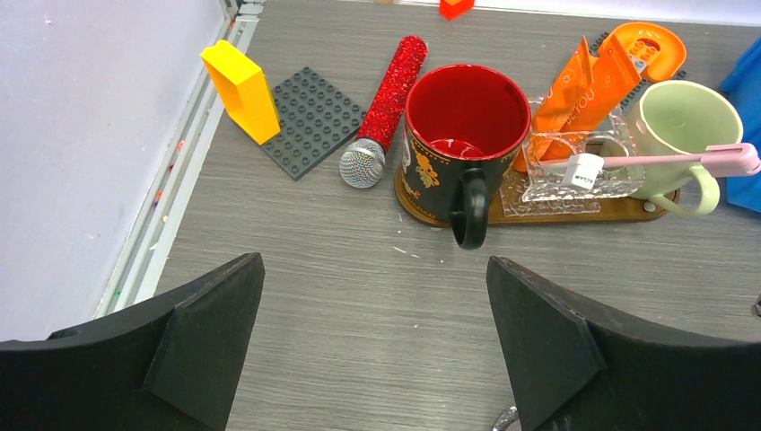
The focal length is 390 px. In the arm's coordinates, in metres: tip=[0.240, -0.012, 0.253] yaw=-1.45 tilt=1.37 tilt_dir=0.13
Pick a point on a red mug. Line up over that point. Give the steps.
Red mug: at (466, 108)
Spot straight below the gripper: (378, 360)
Gap right in the picture ≈ 0.086 m
Gap up in the picture ≈ 0.220 m
Picture right, in the arm's axes = (cos(yaw), sin(yaw)) = (cos(-1.45), sin(-1.45)) = (0.121, -0.993)
Picture up, in the arm's axes = (-sin(yaw), cos(yaw)) = (0.993, 0.121)
Move = gap right × picture right + gap up × picture up = 0.086 × (0.121, -0.993) + 0.220 × (0.993, 0.121) = (0.229, -0.059) m
Goal = tip + move = (0.240, -0.012) + (0.229, -0.059) = (0.469, -0.071) m
Distance to move = √(0.229² + (-0.059)²) = 0.236 m
Lined up already (within 0.02 m)? 0.236 ≥ 0.02, so no
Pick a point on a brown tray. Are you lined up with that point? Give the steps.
Brown tray: at (622, 210)
Spot straight below the gripper: (378, 360)
Gap right in the picture ≈ 0.254 m
Gap up in the picture ≈ 0.142 m
Picture right, in the arm's axes = (cos(yaw), sin(yaw)) = (cos(-1.45), sin(-1.45)) = (0.121, -0.993)
Picture up, in the arm's axes = (-sin(yaw), cos(yaw)) = (0.993, 0.121)
Move = gap right × picture right + gap up × picture up = 0.254 × (0.121, -0.993) + 0.142 × (0.993, 0.121) = (0.172, -0.235) m
Goal = tip + move = (0.240, -0.012) + (0.172, -0.235) = (0.412, -0.247) m
Distance to move = √(0.172² + (-0.235)²) = 0.291 m
Lined up (within 0.02 m)? 0.291 ≥ 0.02, so no
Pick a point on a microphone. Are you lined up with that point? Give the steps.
Microphone: at (363, 159)
Spot straight below the gripper: (378, 360)
Gap right in the picture ≈ -0.017 m
Gap up in the picture ≈ 0.192 m
Picture right, in the arm's axes = (cos(yaw), sin(yaw)) = (cos(-1.45), sin(-1.45)) = (0.121, -0.993)
Picture up, in the arm's axes = (-sin(yaw), cos(yaw)) = (0.993, 0.121)
Move = gap right × picture right + gap up × picture up = -0.017 × (0.121, -0.993) + 0.192 × (0.993, 0.121) = (0.189, 0.040) m
Goal = tip + move = (0.240, -0.012) + (0.189, 0.040) = (0.429, 0.028) m
Distance to move = √(0.189² + 0.040²) = 0.193 m
Lined up (within 0.02 m)? 0.193 ≥ 0.02, so no
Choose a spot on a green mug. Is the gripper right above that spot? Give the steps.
Green mug: at (683, 118)
Spot straight below the gripper: (378, 360)
Gap right in the picture ≈ 0.303 m
Gap up in the picture ≈ 0.212 m
Picture right, in the arm's axes = (cos(yaw), sin(yaw)) = (cos(-1.45), sin(-1.45)) = (0.121, -0.993)
Picture up, in the arm's axes = (-sin(yaw), cos(yaw)) = (0.993, 0.121)
Move = gap right × picture right + gap up × picture up = 0.303 × (0.121, -0.993) + 0.212 × (0.993, 0.121) = (0.247, -0.275) m
Goal = tip + move = (0.240, -0.012) + (0.247, -0.275) = (0.487, -0.287) m
Distance to move = √(0.247² + (-0.275)²) = 0.370 m
Lined up (within 0.02 m)? 0.370 ≥ 0.02, so no
